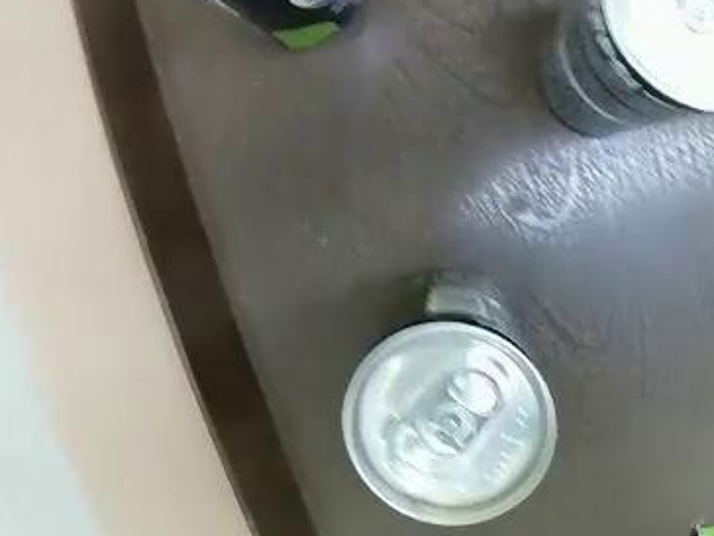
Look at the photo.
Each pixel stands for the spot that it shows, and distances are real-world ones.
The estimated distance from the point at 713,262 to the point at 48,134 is 0.294 m.
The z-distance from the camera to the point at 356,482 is 0.301 m.
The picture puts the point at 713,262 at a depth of 0.270 m.
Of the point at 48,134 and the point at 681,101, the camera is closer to the point at 681,101.
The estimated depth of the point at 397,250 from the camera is 0.286 m.
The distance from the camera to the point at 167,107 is 0.290 m.
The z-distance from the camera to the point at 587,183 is 0.273 m.
